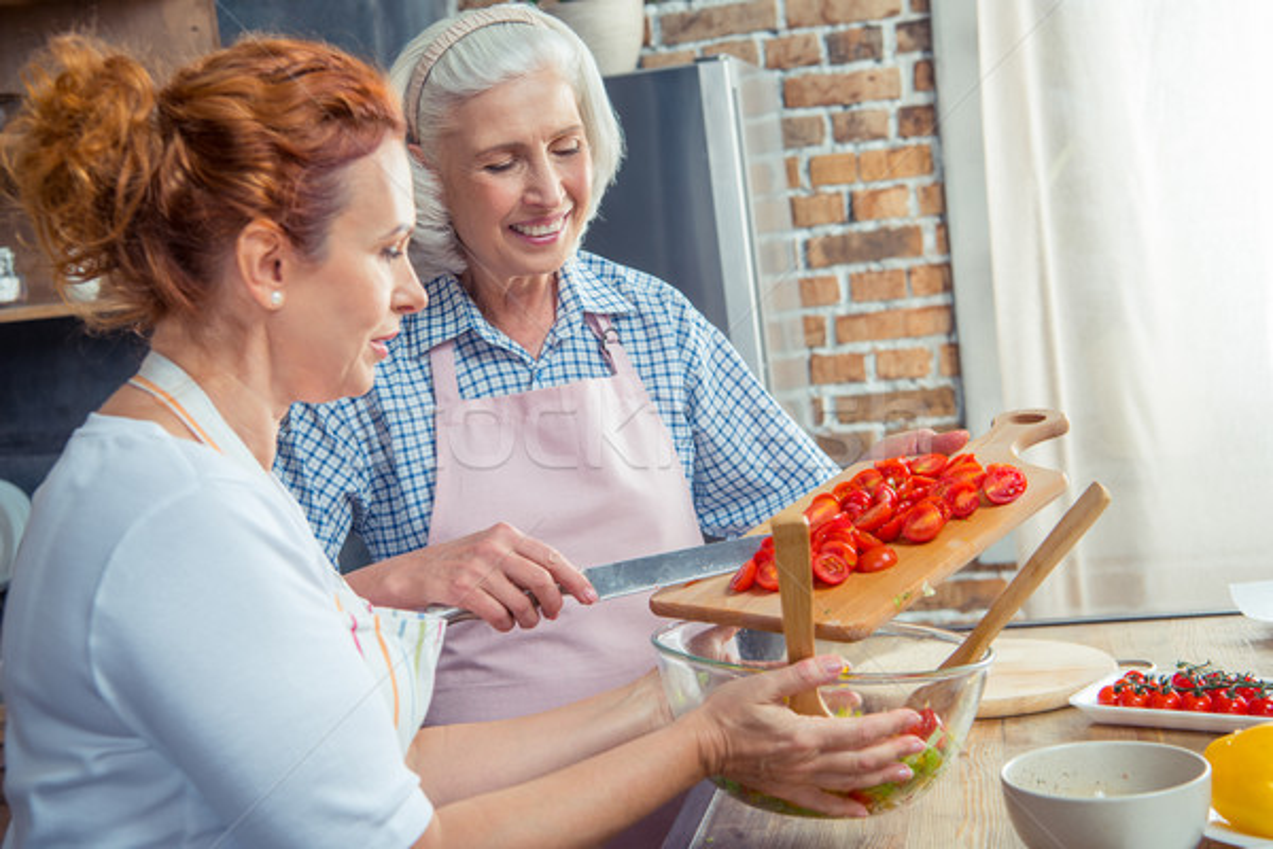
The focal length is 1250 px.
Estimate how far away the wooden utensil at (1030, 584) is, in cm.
74.3
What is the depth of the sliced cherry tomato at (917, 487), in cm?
98.9
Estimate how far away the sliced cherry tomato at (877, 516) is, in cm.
93.3
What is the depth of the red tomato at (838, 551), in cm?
86.8
